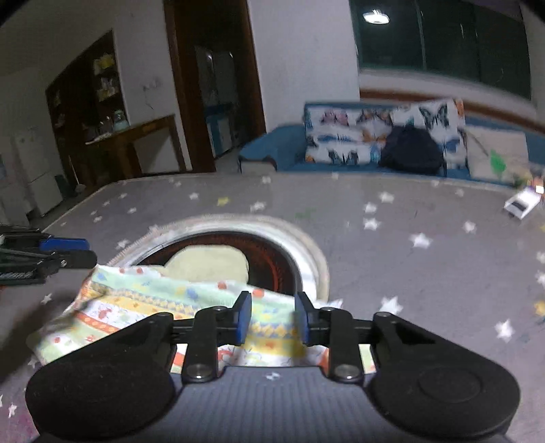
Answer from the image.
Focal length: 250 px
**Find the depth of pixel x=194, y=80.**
The depth is 206.7 centimeters.

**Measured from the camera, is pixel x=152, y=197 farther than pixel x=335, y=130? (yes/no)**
no

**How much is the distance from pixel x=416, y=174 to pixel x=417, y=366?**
I get 141.6 centimeters.

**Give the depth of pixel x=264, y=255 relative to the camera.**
Somewhere near 29.0 centimeters.

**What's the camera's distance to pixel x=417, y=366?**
About 5.1 centimeters from the camera.

